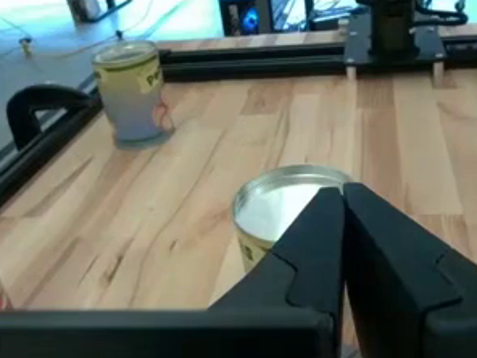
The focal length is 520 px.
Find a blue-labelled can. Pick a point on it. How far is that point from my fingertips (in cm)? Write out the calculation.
Where the fingertips would meet: at (338, 207), depth ≈ 11.0 cm
Blue-labelled can: at (126, 63), depth ≈ 51.0 cm
Ahead = object depth - fingertip depth = 51.0 - 11.0 = 40.0 cm
Right of the fingertips ≈ -17.0 cm
Down from the fingertips ≈ -7.0 cm
Straight-line distance = √(ahead² + right² + down²) = √(40.0² + (-17.0)² + (-7.0)²) = 44.0 cm
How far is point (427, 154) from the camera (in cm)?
47.8
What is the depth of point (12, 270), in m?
0.39
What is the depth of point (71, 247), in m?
0.41
